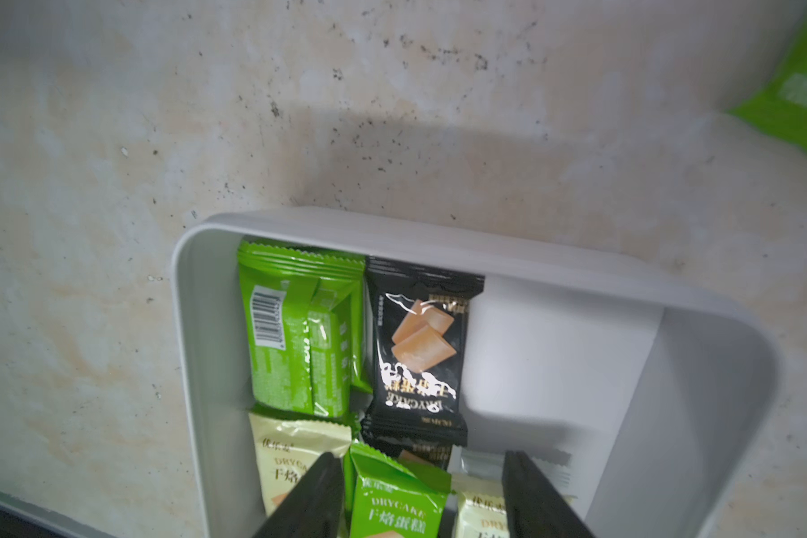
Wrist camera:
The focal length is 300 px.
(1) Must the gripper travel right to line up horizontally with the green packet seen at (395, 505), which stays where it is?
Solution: No
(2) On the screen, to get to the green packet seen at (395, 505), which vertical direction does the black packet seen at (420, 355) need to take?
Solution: Down
